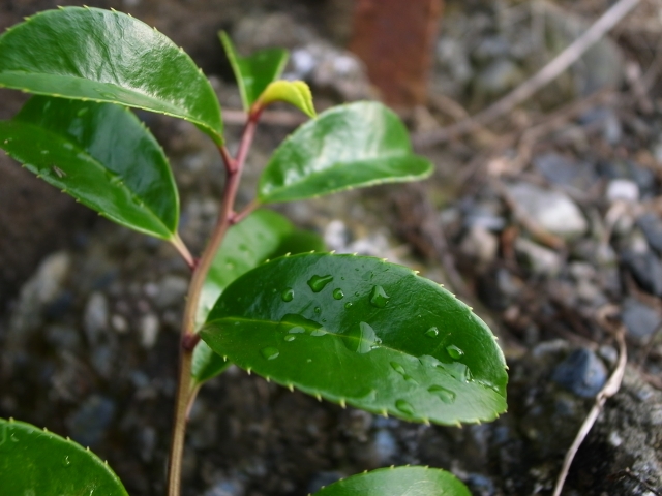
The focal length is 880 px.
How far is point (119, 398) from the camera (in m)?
0.232
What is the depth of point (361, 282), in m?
0.160
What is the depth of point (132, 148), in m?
0.186
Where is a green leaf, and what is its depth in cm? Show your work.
Position in the image: (362, 337)
Edge pixels: (219, 300), (507, 378)
Apparent size = sqrt((507 - 219)**2 + (378 - 300)**2) = 298 px
True size ~ 5.3 cm
Depth = focal length * true size / apparent size = 880 * 5.3 / 298 = 15.7 cm
